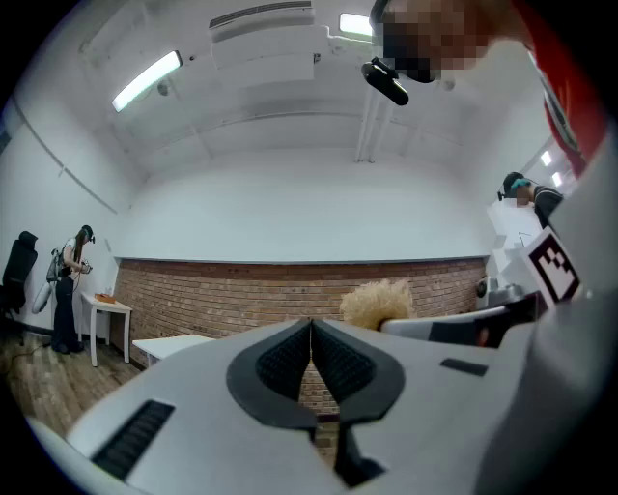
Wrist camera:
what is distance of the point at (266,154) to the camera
5.8 feet
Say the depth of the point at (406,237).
4.3 feet
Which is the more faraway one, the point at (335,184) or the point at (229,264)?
The point at (335,184)
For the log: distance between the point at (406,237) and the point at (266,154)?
6.6 feet
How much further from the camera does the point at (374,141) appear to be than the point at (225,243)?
1.0 feet
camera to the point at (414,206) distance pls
4.8 feet
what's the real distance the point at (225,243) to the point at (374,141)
7.1 feet
